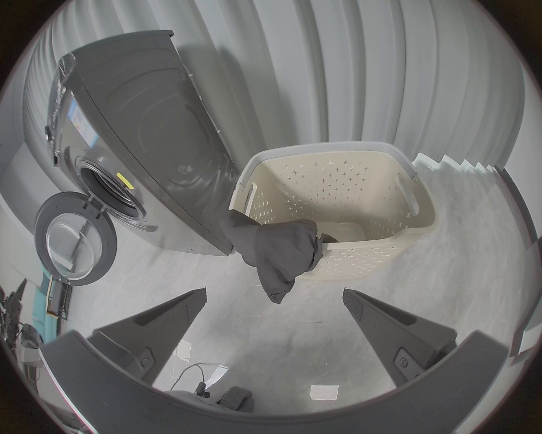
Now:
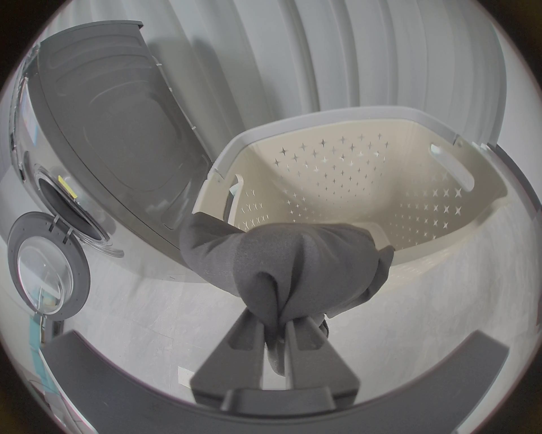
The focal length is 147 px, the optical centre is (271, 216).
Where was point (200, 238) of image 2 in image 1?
[234, 225]
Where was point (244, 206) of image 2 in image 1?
[255, 204]
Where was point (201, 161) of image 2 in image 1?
[223, 159]
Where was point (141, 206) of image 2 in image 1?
[182, 196]
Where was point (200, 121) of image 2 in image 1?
[223, 124]
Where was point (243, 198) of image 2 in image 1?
[255, 199]
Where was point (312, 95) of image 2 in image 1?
[322, 108]
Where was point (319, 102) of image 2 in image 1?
[328, 113]
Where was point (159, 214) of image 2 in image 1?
[194, 202]
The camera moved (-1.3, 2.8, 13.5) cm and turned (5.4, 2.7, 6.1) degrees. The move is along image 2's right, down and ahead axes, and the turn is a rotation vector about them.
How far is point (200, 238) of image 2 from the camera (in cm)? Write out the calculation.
Match in image 1: (234, 225)
Lens distortion: too large to triangulate
Depth ≈ 10.9 cm
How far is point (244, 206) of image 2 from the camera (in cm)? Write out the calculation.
Match in image 1: (255, 204)
Lens distortion: small
Corrected for the turn = (255, 204) rotated by (-5.4, -2.7, -6.1) degrees = (248, 220)
Disparity in y = 220 − 206 = 14 px
Pixels from centre = 220 − 216 = 4 px
Depth = (focal length × move down − pixels from centre × move ahead) ÷ disparity = (147 × 2.8 − 4 × 13.5) ÷ 14 = (411.6 − 54) ÷ 14 = 357.6 ÷ 14 = 25.5 cm
